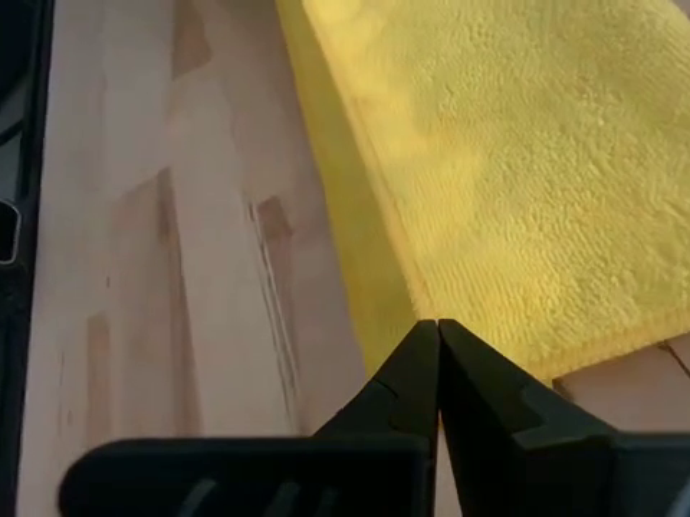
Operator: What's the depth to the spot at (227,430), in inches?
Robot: 7.1 in
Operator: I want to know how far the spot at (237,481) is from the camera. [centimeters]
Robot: 3.6 cm
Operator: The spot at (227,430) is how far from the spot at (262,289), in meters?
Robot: 0.057 m
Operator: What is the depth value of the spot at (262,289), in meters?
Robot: 0.201 m
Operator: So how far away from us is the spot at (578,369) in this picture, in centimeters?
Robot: 13.7 cm
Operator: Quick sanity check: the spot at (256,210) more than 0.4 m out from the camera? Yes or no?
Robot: No
